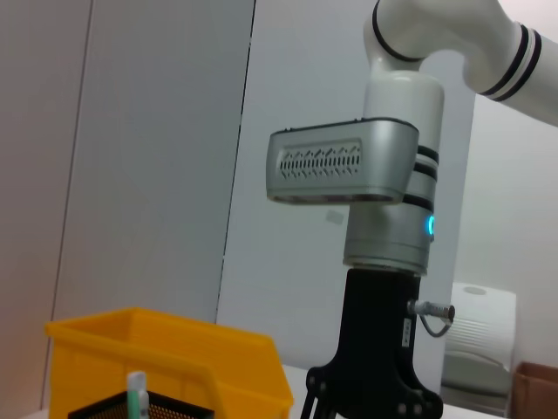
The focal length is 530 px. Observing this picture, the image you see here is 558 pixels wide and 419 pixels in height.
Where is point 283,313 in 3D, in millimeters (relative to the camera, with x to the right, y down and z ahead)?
(19, 179, 935)

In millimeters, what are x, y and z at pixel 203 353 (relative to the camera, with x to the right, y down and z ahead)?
(-76, 155, 585)

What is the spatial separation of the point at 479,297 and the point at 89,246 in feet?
7.384

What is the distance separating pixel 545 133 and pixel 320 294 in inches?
77.05

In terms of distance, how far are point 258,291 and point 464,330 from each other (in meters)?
1.804

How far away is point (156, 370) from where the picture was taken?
0.461m

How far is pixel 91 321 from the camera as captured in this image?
1.841 ft

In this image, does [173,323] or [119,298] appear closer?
[173,323]

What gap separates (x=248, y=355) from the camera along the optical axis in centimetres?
56.6

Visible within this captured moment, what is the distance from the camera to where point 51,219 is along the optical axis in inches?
22.80

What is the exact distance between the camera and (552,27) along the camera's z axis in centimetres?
229.7

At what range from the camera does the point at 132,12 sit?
667 millimetres

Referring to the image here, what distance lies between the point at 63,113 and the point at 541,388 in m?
2.393

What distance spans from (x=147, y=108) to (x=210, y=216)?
252 millimetres

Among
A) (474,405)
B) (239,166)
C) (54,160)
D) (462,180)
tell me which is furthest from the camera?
(474,405)

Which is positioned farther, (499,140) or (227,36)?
(499,140)

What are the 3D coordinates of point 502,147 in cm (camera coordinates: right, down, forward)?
(106.1, -30.1, 247.9)

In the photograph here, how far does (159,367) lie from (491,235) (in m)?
2.341

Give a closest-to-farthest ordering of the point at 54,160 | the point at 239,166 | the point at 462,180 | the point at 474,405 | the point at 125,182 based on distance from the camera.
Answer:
1. the point at 54,160
2. the point at 125,182
3. the point at 462,180
4. the point at 239,166
5. the point at 474,405

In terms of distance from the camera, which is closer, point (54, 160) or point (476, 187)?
point (54, 160)

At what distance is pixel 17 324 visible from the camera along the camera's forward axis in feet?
1.810

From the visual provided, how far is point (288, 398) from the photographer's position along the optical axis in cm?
54.8

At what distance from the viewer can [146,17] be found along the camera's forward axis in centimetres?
69.4
